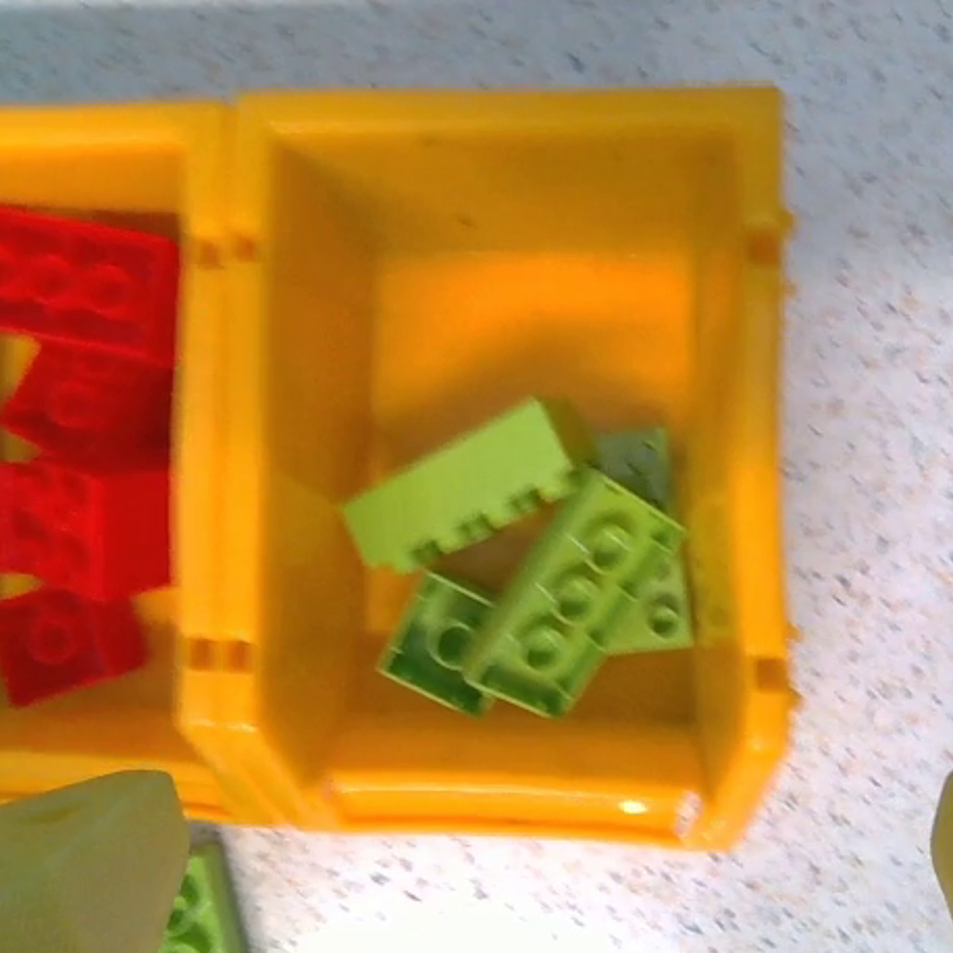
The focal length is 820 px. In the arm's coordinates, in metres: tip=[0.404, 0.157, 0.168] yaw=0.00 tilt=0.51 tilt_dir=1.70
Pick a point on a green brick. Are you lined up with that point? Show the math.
Green brick: at (514, 467)
Spot straight below the gripper: (589, 658)
Offset right in the image ≈ -0.017 m
Offset up in the image ≈ 0.050 m
Image right, in the arm's axes = (cos(yaw), sin(yaw)) = (cos(0.00), sin(0.00)) = (1.000, 0.000)
Image up, in the arm's axes = (-sin(yaw), cos(yaw)) = (0.000, 1.000)
Move = offset right · image right + offset up · image up = -0.017 · (1.000, 0.000) + 0.050 · (0.000, 1.000) = (-0.017, 0.050) m
New position = tip + move = (0.404, 0.157) + (-0.017, 0.050) = (0.387, 0.207) m
Length of the move = √((-0.017)² + 0.050²) = 0.053 m
Lined up (within 0.02 m)? 0.053 ≥ 0.02, so no
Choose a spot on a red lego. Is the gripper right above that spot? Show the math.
Red lego: at (71, 281)
Spot straight below the gripper: (589, 658)
Offset right in the image ≈ -0.134 m
Offset up in the image ≈ 0.102 m
Image right, in the arm's axes = (cos(yaw), sin(yaw)) = (cos(0.00), sin(0.00)) = (1.000, 0.000)
Image up, in the arm's axes = (-sin(yaw), cos(yaw)) = (0.000, 1.000)
Move = offset right · image right + offset up · image up = -0.134 · (1.000, 0.000) + 0.102 · (0.000, 1.000) = (-0.134, 0.102) m
New position = tip + move = (0.404, 0.157) + (-0.134, 0.102) = (0.270, 0.259) m
Length of the move = √((-0.134)² + 0.102²) = 0.168 m
Lined up (within 0.02 m)? 0.168 ≥ 0.02, so no
